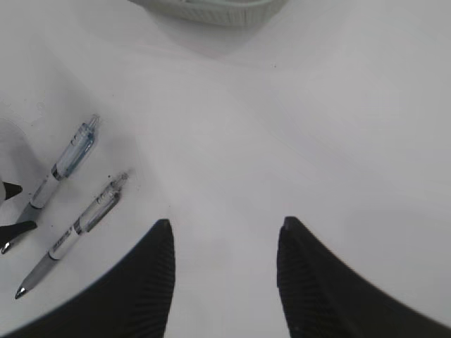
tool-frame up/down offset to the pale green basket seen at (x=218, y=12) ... 65mm up.
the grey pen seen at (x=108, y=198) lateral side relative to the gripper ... Left.
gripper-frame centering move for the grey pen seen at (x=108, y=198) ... 95mm left and 83mm down.
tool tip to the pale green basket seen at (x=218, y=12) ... 147mm.
